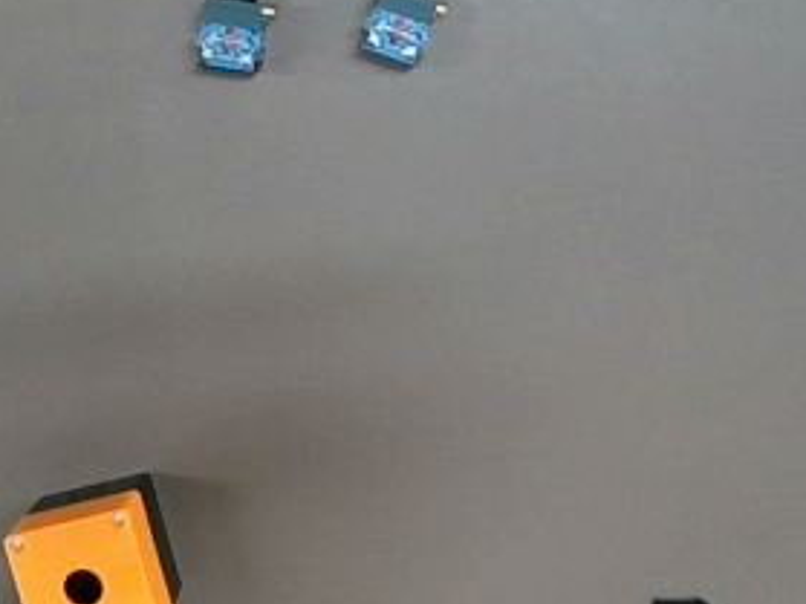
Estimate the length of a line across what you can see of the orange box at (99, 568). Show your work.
Real span ~ 8.7 cm
Endpoints: (17, 589), (171, 551)
Apparent span = sqrt((171 - 17)**2 + (589 - 551)**2) = 159 px
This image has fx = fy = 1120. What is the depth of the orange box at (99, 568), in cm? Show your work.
Depth = focal length * real span / apparent span = 1120 * 8.7 / 159 = 61.3 cm
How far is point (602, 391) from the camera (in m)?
0.672
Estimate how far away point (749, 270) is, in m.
0.665
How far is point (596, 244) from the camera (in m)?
0.663
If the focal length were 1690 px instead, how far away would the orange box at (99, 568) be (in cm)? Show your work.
Depth = focal length * real span / apparent span = 1690 * 8.7 / 159 = 92.5 cm
